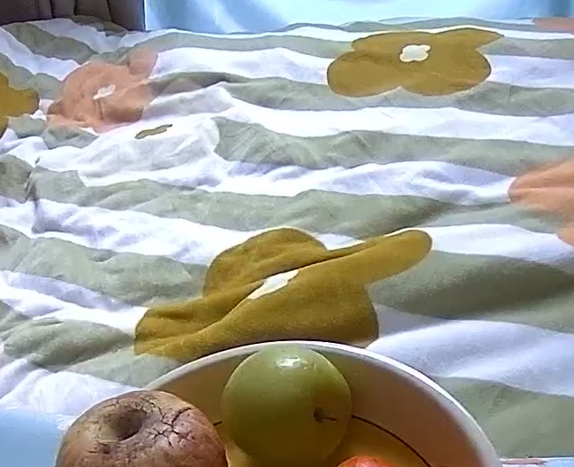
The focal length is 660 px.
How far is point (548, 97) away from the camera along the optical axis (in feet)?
2.859

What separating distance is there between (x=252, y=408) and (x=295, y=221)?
51.9cm

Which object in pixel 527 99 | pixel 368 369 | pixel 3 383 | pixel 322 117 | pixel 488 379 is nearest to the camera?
pixel 368 369

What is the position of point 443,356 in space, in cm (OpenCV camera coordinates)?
(13.5, 10.7, 55.7)

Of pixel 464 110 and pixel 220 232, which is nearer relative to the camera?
pixel 220 232

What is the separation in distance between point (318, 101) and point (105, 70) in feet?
1.763

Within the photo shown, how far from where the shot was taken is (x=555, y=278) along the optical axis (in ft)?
1.929

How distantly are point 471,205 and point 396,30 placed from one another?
535mm

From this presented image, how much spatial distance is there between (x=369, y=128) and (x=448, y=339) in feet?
1.348

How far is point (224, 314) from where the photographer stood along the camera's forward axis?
678mm

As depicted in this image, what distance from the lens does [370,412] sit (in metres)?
0.287

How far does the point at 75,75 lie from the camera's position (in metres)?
1.319

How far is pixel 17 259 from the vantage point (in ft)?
2.954

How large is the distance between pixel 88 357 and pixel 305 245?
0.268m

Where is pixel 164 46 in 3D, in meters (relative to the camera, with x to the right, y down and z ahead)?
(-0.255, -0.374, 1.278)

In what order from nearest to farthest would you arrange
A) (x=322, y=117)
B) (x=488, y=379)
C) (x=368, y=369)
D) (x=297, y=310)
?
(x=368, y=369) → (x=488, y=379) → (x=297, y=310) → (x=322, y=117)

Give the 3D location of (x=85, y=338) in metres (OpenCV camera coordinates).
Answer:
(-0.224, 0.107, 0.696)

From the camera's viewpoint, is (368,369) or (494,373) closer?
(368,369)

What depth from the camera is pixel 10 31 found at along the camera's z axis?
4.700 ft

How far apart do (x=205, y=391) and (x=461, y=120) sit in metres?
0.665

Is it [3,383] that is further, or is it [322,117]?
[322,117]

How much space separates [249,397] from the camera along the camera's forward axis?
27.3 cm

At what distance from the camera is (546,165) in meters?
0.759
